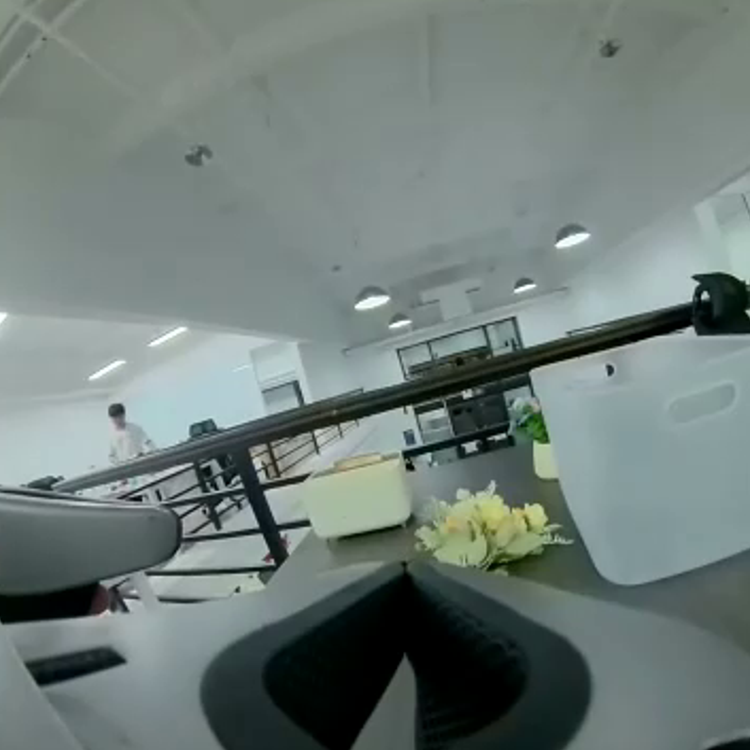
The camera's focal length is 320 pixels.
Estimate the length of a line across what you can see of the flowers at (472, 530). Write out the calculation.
True size ≈ 19.0 cm
Edge pixels: (417, 541), (549, 516)
Size in the image = √((549 - 417)² + (541 - 516)²) = 134 px
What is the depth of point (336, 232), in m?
4.065
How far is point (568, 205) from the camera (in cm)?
449.2
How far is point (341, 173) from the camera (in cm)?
303.4
